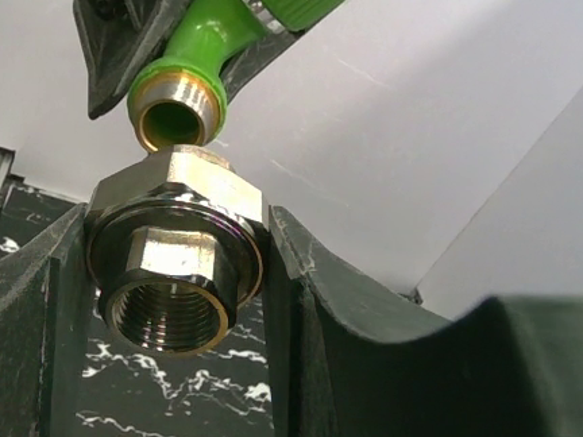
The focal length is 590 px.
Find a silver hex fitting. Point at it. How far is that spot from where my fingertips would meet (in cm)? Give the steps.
Where the fingertips would meet: at (177, 218), depth ≈ 14.9 cm
Silver hex fitting: at (177, 216), depth ≈ 12.0 cm
Forward = object depth - fingertip depth = 12.0 - 14.9 = -2.9 cm
Right of the fingertips ≈ 0.1 cm
Down from the fingertips ≈ -0.4 cm
Distance = √(forward² + right² + down²) = √((-2.9)² + 0.1² + (-0.4)²) = 2.9 cm
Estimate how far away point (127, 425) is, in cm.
60.0
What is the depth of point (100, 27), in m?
0.23
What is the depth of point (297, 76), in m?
0.83
